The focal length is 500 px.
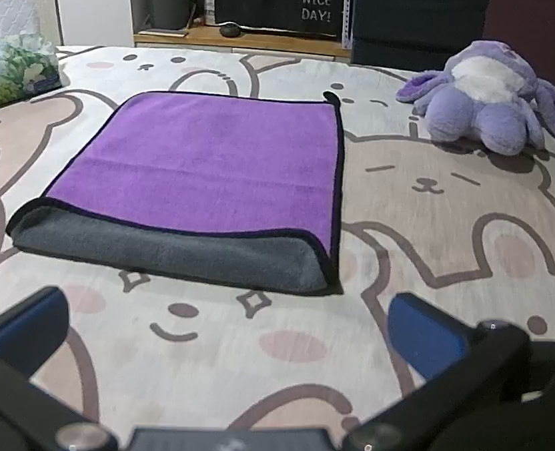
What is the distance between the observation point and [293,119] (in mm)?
621

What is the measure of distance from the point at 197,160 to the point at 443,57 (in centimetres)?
107.2

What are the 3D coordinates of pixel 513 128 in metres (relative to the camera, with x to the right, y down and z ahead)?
(0.279, -0.107, 0.529)

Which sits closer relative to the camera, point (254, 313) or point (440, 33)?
point (254, 313)

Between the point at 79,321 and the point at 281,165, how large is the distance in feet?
0.908

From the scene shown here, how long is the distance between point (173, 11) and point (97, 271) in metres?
2.184

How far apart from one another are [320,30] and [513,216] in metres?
1.964

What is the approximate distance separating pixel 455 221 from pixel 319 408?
0.827ft

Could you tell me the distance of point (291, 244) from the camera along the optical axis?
16.28 inches

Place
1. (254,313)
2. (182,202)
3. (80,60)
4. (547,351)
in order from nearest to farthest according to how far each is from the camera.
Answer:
(547,351) < (254,313) < (182,202) < (80,60)

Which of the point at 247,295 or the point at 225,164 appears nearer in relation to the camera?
the point at 247,295

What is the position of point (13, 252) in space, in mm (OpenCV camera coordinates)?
(-244, 29, 417)

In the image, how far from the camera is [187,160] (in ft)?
1.763

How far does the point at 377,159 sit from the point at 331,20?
6.087 feet

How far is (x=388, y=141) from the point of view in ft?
1.961

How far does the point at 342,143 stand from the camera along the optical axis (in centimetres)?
58.4

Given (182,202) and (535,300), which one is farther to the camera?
(182,202)

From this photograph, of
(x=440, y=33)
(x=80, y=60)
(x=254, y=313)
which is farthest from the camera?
(x=440, y=33)

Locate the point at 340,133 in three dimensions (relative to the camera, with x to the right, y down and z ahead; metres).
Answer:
(0.078, -0.112, 0.597)

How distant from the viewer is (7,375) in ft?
0.227

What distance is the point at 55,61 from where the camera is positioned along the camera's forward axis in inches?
25.92

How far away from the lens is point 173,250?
0.411 m

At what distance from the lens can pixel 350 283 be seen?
416 mm
